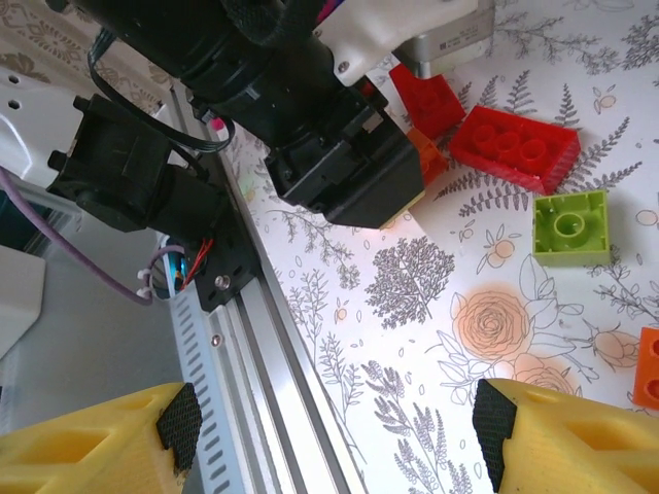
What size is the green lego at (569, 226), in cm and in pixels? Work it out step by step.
True size: about 3.5 cm
Edge pixels: (568, 194), (572, 265)
Size in pixels = sqrt((572 - 568)^2 + (265 - 194)^2) = 71 px
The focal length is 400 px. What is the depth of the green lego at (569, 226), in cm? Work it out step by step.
Distance from the camera = focal length * true size / size in pixels = 400 * 3.5 / 71 = 19.7 cm
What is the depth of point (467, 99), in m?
0.279
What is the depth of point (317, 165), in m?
0.183
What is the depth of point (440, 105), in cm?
26.3
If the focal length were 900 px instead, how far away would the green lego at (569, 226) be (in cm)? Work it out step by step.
Distance from the camera = focal length * true size / size in pixels = 900 * 3.5 / 71 = 44.4 cm
